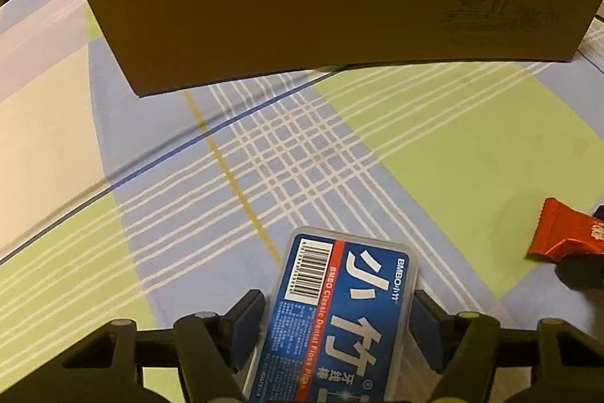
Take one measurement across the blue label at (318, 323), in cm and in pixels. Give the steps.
Real span ~ 5.0 cm
Edge pixels: (269, 313), (401, 342)
Span in pixels = sqrt((401 - 269)**2 + (342 - 313)**2) = 135 px
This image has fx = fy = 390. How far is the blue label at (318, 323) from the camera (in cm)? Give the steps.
Depth = focal length * real span / span in pixels = 390 * 5.0 / 135 = 14.4 cm
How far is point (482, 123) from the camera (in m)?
0.226
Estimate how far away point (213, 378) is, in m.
0.070
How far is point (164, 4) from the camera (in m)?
0.177
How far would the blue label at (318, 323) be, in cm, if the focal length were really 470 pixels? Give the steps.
Depth = focal length * real span / span in pixels = 470 * 5.0 / 135 = 17.4 cm
